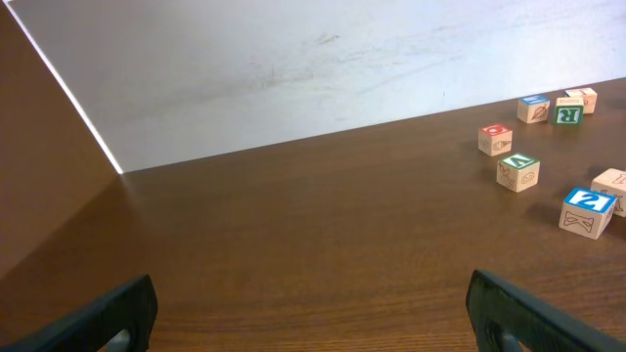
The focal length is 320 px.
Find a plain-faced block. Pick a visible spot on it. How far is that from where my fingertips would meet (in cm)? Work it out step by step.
Where the fingertips would meet: at (310, 289), depth ≈ 9.5 cm
Plain-faced block: at (494, 135), depth ≈ 41.6 cm
Forward = object depth - fingertip depth = 41.6 - 9.5 = 32.1 cm
Right of the fingertips ≈ 23.9 cm
Down from the fingertips ≈ -8.8 cm
Distance = √(forward² + right² + down²) = √(32.1² + 23.9² + (-8.8)²) = 41.0 cm
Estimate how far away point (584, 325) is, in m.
0.063
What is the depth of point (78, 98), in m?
0.644
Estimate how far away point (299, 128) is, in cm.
63.7
